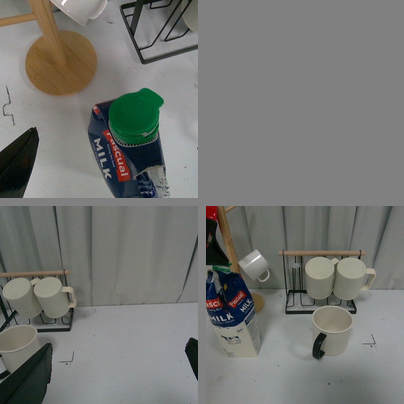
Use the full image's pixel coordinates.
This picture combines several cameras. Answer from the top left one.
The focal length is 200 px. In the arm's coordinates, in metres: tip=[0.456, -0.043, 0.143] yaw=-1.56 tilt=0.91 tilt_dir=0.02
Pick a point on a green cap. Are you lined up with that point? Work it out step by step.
Green cap: at (134, 115)
Where the gripper would land if lowered straight down: (111, 135)
Gap right in the picture ≈ 0.014 m
Gap up in the picture ≈ 0.012 m
Picture right, in the arm's axes = (cos(yaw), sin(yaw)) = (cos(-1.56), sin(-1.56)) = (0.011, -1.000)
Picture up, in the arm's axes = (-sin(yaw), cos(yaw)) = (1.000, 0.011)
Move = gap right × picture right + gap up × picture up = 0.014 × (0.011, -1.000) + 0.012 × (1.000, 0.011) = (0.012, -0.014) m
Target = tip + move = (0.456, -0.043) + (0.012, -0.014) = (0.468, -0.057) m
Distance to move = √(0.012² + (-0.014)²) = 0.018 m
Lined up (within 0.02 m)? 0.018 < 0.02, so yes
